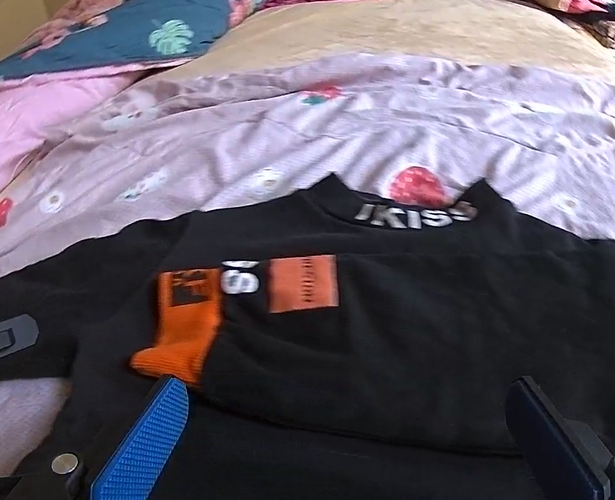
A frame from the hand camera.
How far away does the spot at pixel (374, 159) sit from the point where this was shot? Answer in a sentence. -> Relative to the camera, the spot at pixel (374, 159) sits at a depth of 385 millimeters.
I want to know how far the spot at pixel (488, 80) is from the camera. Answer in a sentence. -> The estimated depth of the spot at pixel (488, 80) from the camera is 497 millimeters.
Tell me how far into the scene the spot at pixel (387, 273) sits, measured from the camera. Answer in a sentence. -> The camera is separated from the spot at pixel (387, 273) by 256 millimeters.
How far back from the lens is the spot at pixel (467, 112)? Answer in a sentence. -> The depth at the spot at pixel (467, 112) is 449 millimeters.
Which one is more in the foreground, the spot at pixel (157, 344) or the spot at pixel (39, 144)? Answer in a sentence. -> Depth-wise, of the spot at pixel (157, 344) and the spot at pixel (39, 144), the nearer is the spot at pixel (157, 344).
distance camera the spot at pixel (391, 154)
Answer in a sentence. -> From where the picture was taken, the spot at pixel (391, 154) is about 386 millimeters away.
